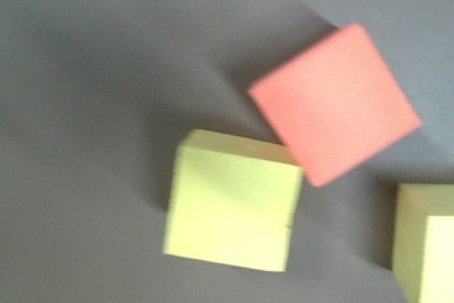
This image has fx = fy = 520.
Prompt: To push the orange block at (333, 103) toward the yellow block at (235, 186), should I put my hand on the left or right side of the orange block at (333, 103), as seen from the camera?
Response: right

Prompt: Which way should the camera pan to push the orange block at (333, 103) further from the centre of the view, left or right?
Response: left

